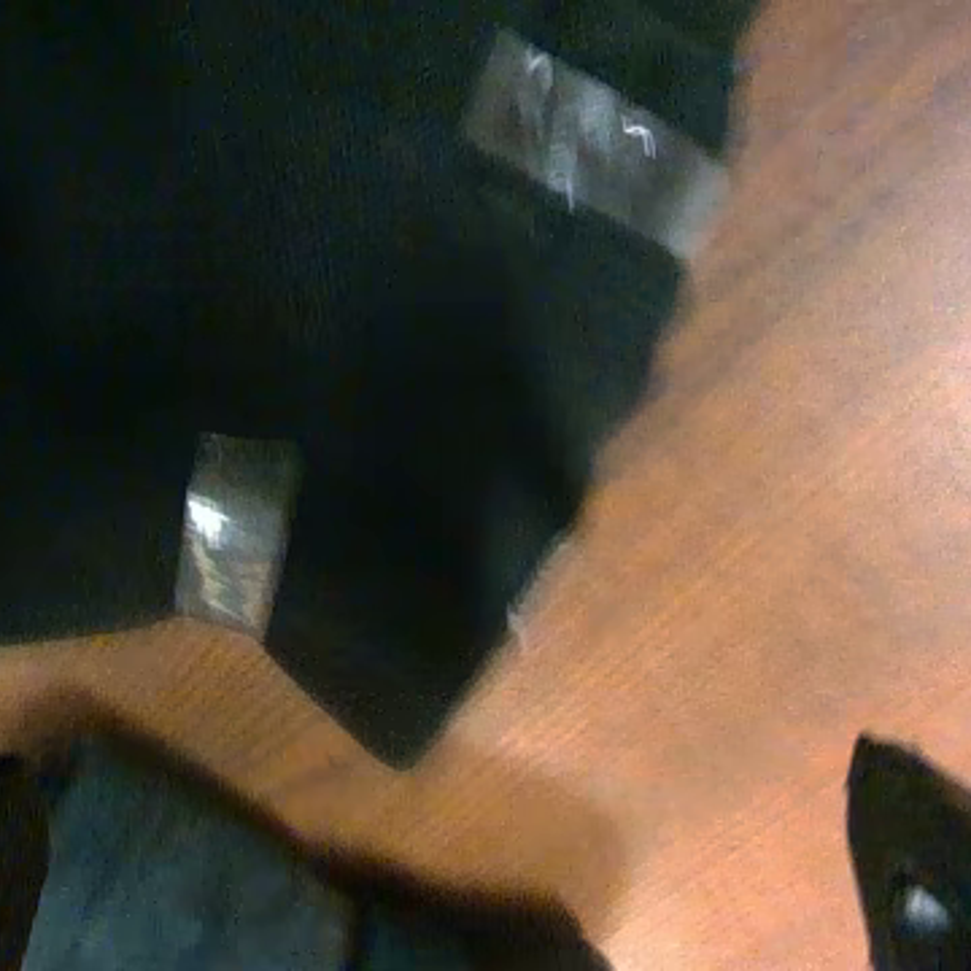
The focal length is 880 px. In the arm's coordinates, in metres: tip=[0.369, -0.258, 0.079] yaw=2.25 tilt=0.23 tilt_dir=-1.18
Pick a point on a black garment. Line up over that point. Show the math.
Black garment: at (160, 230)
Spot straight below the gripper: (500, 519)
Offset right in the picture ≈ -0.065 m
Offset up in the picture ≈ 0.053 m
Picture right, in the arm's axes = (cos(yaw), sin(yaw)) = (cos(2.25), sin(2.25)) = (-0.628, 0.778)
Picture up, in the arm's axes = (-sin(yaw), cos(yaw)) = (-0.778, -0.628)
Move = offset right · picture right + offset up · picture up = -0.065 · (-0.628, 0.778) + 0.053 · (-0.778, -0.628) = (0.000, -0.084) m
New position = tip + move = (0.369, -0.258) + (0.000, -0.084) = (0.369, -0.342) m
Distance to move = √(0.000² + (-0.084)²) = 0.084 m
Lined up to begin with (within 0.02 m)? 0.084 ≥ 0.02, so no
